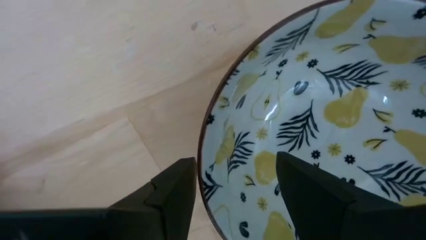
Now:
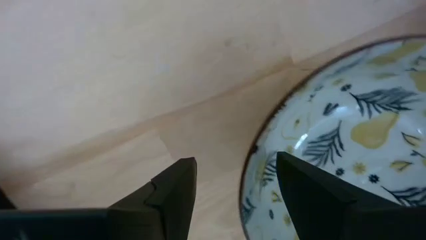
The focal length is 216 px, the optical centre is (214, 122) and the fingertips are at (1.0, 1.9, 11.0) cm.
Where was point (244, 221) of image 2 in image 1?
[206, 198]
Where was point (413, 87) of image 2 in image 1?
[376, 57]
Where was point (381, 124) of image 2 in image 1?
[353, 101]
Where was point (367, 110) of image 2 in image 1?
[337, 87]
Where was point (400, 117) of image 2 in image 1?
[369, 93]
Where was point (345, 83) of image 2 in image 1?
[311, 58]
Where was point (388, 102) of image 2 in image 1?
[356, 77]
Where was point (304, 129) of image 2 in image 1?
[275, 110]
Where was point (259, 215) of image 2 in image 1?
[227, 195]
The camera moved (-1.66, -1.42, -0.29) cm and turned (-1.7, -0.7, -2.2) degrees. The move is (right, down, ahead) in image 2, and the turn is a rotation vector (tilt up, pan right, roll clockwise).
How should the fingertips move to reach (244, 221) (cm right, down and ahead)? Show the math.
In image 1: (206, 198)
Lens distortion: small
With the camera's turn undone = (206, 198) rotated by (1.7, 0.7, 2.2) degrees = (206, 191)
Shift in x = 206 - 244 = -38 px
Pixels from centre = 206 - 214 = -8 px
Depth = (focal length * move right - pixels from centre * move ahead) / shift = (216 * (-1.66) - (-8) * (-0.29)) / (-38) = (-358.56 - 2.32) / (-38) = -360.88 / (-38) = 9.5 cm
Right of the camera = (x - centre x) * depth / focal length = (244 - 214) * 9.5 / 216 = 1.3 cm
Down from the camera = (y - centre y) * depth / focal length = (221 - 122) * 9.5 / 216 = 4.4 cm
Offset = (right, down, depth) - fingertips = (1.3, 4.4, 9.5) - (1.0, 1.9, 11.0) = (0.3, 2.5, -1.5) cm
If I closed now, would that point be between the fingertips? no
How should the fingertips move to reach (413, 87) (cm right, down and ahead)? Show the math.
In image 1: (376, 57)
Lens distortion: small
With the camera's turn undone = (376, 57) rotated by (1.7, 0.7, 2.2) degrees = (384, 56)
Shift in y = 56 - 87 = -31 px
Pixels from centre = 56 - 122 = -66 px
Depth = (focal length * move down - pixels from centre * move ahead) / shift = (216 * (-1.42) - (-66) * (-0.29)) / (-31) = (-306.72 - 19.14) / (-31) = -325.86 / (-31) = 10.5 cm
Right of the camera = (x - centre x) * depth / focal length = (413 - 214) * 10.5 / 216 = 9.7 cm
Down from the camera = (y - centre y) * depth / focal length = (87 - 122) * 10.5 / 216 = -1.7 cm
Offset = (right, down, depth) - fingertips = (9.7, -1.7, 10.5) - (1.0, 1.9, 11.0) = (8.7, -3.6, -0.5) cm
If I closed now, would that point be between the fingertips? no
